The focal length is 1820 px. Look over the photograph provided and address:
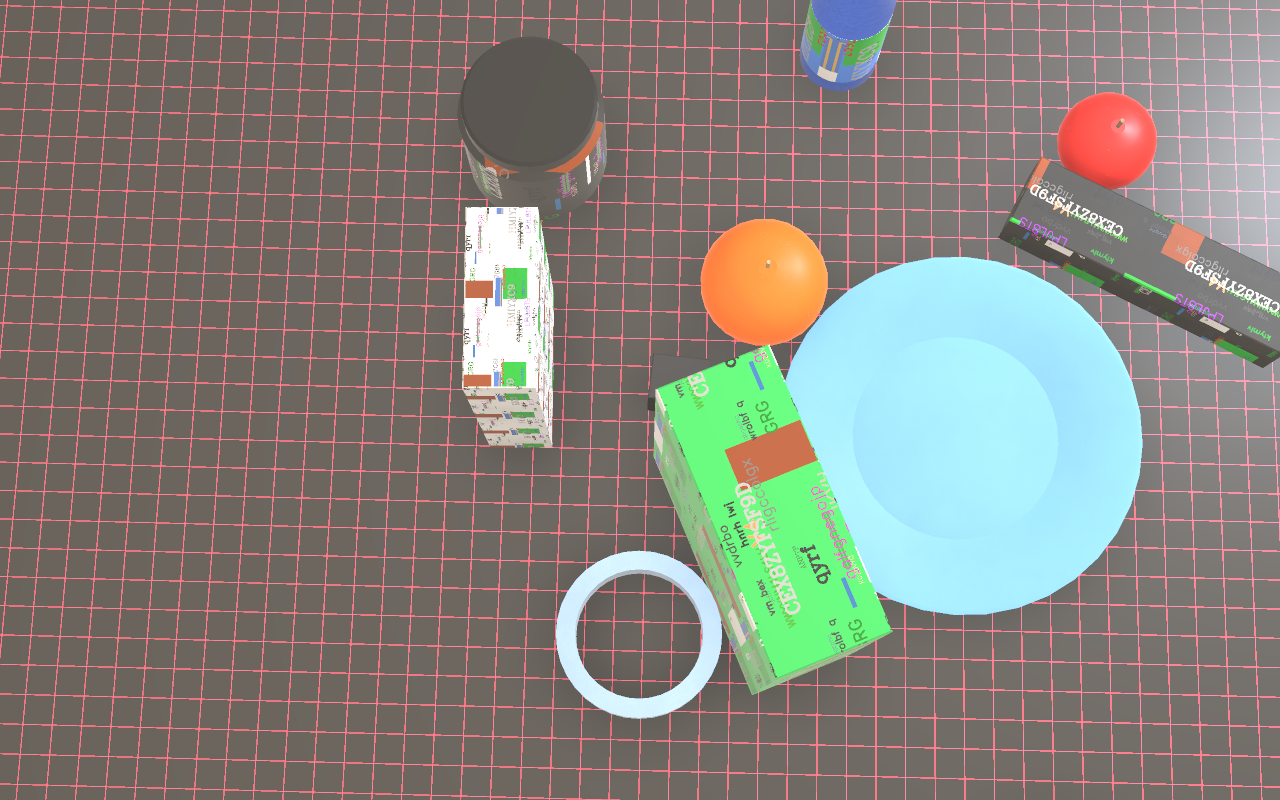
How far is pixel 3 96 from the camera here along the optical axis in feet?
3.83

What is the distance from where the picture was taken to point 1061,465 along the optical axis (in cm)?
111.4

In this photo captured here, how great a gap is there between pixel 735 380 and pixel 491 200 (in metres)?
0.28

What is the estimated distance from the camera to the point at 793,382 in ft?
3.64

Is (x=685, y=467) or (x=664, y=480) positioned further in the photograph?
(x=664, y=480)

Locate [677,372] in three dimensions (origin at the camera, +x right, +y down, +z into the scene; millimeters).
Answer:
(22, -16, 1089)

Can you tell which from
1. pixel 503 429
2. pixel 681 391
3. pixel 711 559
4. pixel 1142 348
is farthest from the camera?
pixel 1142 348

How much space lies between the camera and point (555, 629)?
1100mm

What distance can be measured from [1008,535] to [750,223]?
246 millimetres

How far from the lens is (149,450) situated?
1122 millimetres

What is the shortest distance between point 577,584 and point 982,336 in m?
0.29

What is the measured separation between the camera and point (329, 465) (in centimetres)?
112.0

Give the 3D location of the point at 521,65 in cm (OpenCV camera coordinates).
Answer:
(-6.9, -19.6, 106.4)

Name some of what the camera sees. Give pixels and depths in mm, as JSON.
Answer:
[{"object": "box", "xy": [763, 521], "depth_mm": 907}]

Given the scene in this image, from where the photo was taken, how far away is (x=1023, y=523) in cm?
110.7

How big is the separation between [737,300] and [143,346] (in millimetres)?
373

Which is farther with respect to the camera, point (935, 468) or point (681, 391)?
point (935, 468)

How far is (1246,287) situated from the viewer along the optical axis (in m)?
1.10
